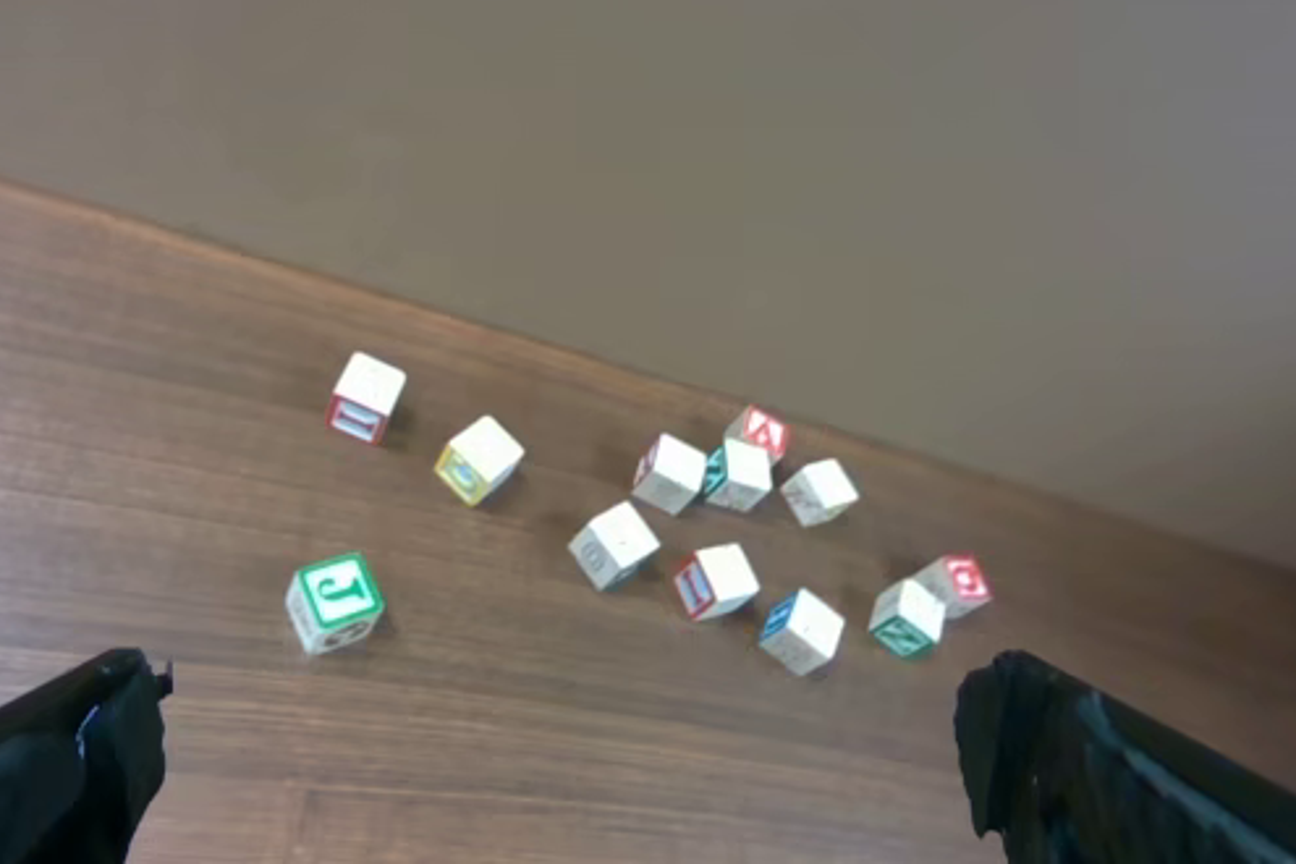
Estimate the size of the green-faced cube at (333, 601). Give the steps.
True size ≈ 4.0 cm
Opposite edges: (291, 619), (376, 585)
Apparent size = √((376 − 291)² + (619 − 585)²) = 92 px
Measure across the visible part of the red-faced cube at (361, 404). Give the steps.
True size ≈ 3.9 cm
Opposite edges: (350, 433), (379, 362)
Apparent size = √((379 − 350)² + (433 − 362)²) = 77 px
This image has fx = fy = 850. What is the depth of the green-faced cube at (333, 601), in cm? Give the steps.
Distance from the camera = focal length × true size ÷ apparent size = 850 × 4.0 ÷ 92 = 37.0 cm
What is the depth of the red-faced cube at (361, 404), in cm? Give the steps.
Distance from the camera = focal length × true size ÷ apparent size = 850 × 3.9 ÷ 77 = 43.1 cm
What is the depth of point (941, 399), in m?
0.592
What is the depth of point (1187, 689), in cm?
60.6
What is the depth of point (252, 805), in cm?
32.8
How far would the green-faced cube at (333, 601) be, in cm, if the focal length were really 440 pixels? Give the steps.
Distance from the camera = focal length × true size ÷ apparent size = 440 × 4.0 ÷ 92 = 19.1 cm
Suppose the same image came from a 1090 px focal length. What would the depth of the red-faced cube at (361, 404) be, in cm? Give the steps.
Distance from the camera = focal length × true size ÷ apparent size = 1090 × 3.9 ÷ 77 = 55.2 cm
